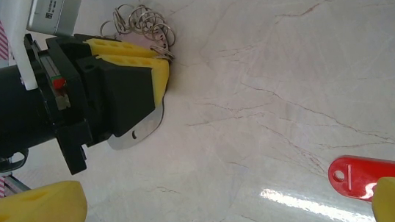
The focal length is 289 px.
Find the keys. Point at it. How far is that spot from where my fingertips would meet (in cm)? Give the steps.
Where the fingertips would meet: pixel (227, 194), depth ~ 9.3 cm
Keys: pixel (370, 176), depth ~ 15.2 cm
Ahead = object depth - fingertip depth = 15.2 - 9.3 = 5.9 cm
Right of the fingertips ~ 7.6 cm
Down from the fingertips ~ 1.3 cm
Distance = sqrt(ahead**2 + right**2 + down**2) = sqrt(5.9**2 + 7.6**2 + 1.3**2) = 9.7 cm
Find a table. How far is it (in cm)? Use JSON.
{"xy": [322, 18], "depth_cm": 16.9}
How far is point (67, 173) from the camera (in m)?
0.414
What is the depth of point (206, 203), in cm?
23.4
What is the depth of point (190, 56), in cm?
24.2
